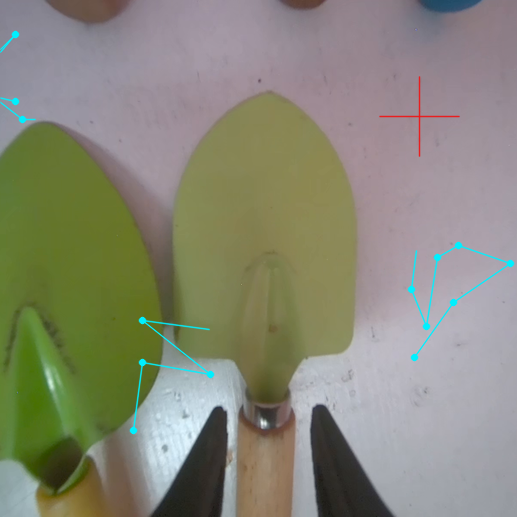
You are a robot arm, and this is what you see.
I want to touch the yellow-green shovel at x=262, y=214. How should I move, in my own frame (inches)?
left by 0.1 inches / up by 2.0 inches / forward by 1.8 inches
